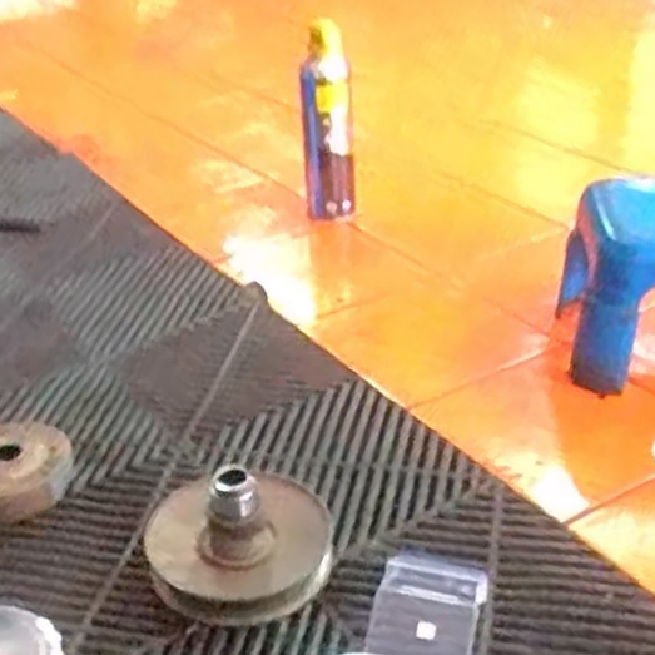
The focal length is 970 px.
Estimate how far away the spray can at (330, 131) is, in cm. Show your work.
Edges: (321, 18), (330, 218)
Physical size ~ 25.0 cm
Size in pixels = sqrt((330 - 321)**2 + (218 - 18)**2) = 200 px
Depth = focal length * physical size / size in pixels = 970 * 25.0 / 200 = 121.2 cm
